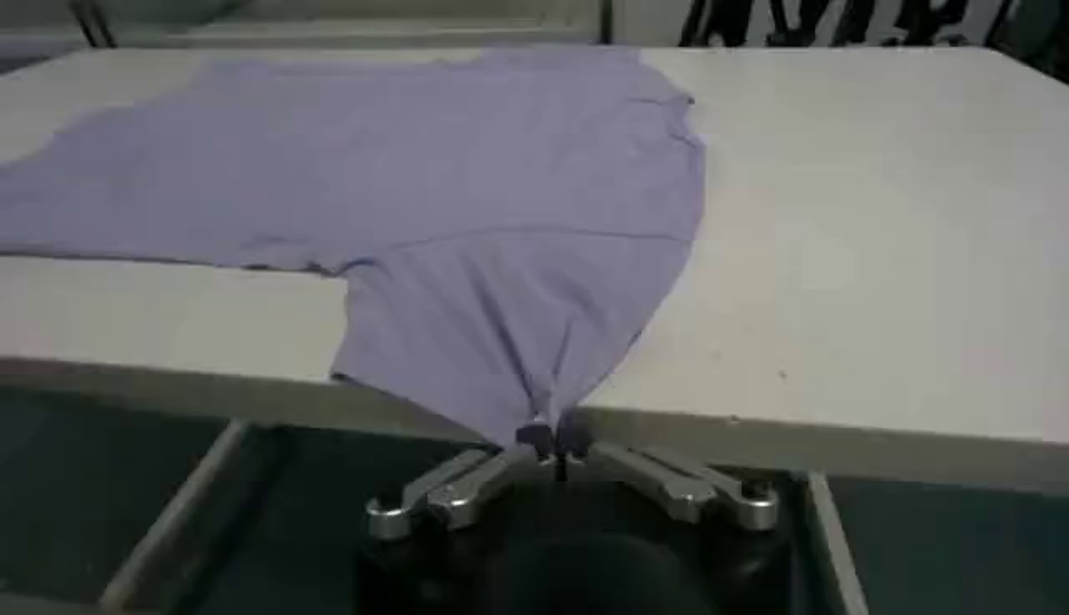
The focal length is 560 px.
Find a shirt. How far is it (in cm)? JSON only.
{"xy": [453, 184], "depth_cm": 40.4}
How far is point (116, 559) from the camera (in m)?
0.953
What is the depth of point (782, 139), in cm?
44.9
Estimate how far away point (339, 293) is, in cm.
30.6
